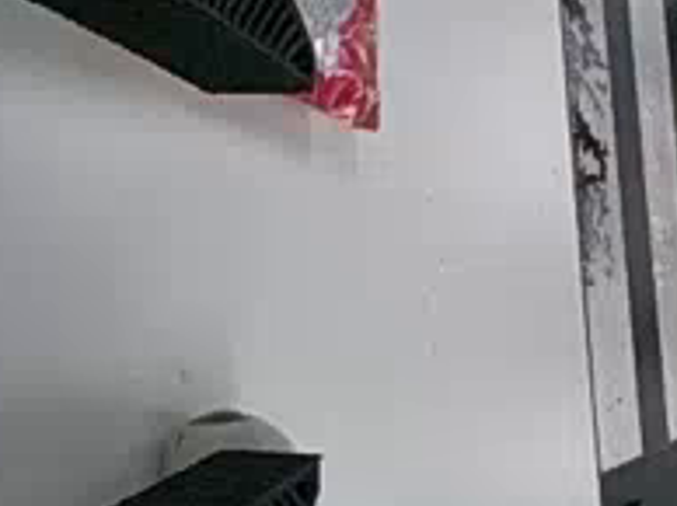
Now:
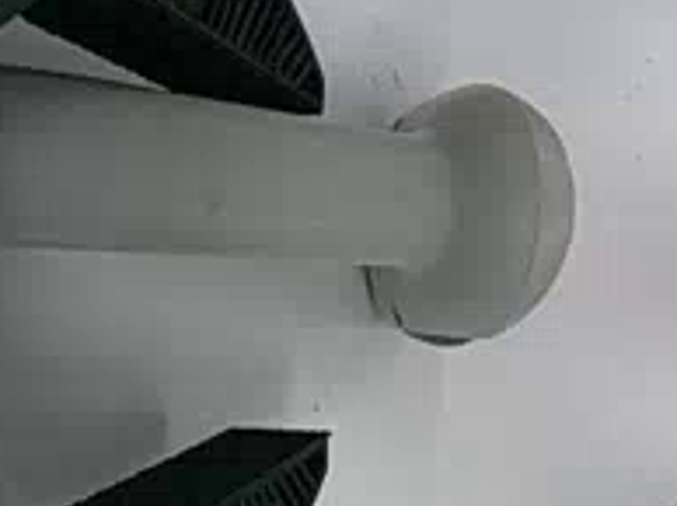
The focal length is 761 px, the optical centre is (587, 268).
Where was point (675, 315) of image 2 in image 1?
[491, 471]
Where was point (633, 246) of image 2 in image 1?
[441, 424]
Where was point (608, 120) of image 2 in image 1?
[408, 322]
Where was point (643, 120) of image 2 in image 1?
[444, 309]
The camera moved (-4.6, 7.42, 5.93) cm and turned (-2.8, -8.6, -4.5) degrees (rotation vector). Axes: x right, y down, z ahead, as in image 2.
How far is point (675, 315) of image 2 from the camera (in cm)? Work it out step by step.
In image 1: (491, 471)
Lens distortion: small
With the camera's turn undone = (491, 471) rotated by (2.8, 8.6, 4.5) degrees = (592, 426)
Disparity in y = 426 − 315 = 111 px
Pixels from centre = 426 − 268 = 158 px
Depth = (focal length × move down − pixels from centre × move ahead) / disparity = (761 × 7.42 − 158 × 5.93) / 111 = (5646.62 − 936.94) / 111 = 4709.68 / 111 = 42.4 cm
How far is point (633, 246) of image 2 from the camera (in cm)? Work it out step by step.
In image 1: (441, 424)
Lens distortion: small
With the camera's turn undone = (441, 424) rotated by (2.8, 8.6, 4.5) degrees = (548, 376)
Disparity in y = 376 − 246 = 130 px
Pixels from centre = 376 − 268 = 108 px
Depth = (focal length × move down − pixels from centre × move ahead) / disparity = (761 × 7.42 − 108 × 5.93) / 130 = (5646.62 − 640.44) / 130 = 5006.18 / 130 = 38.5 cm
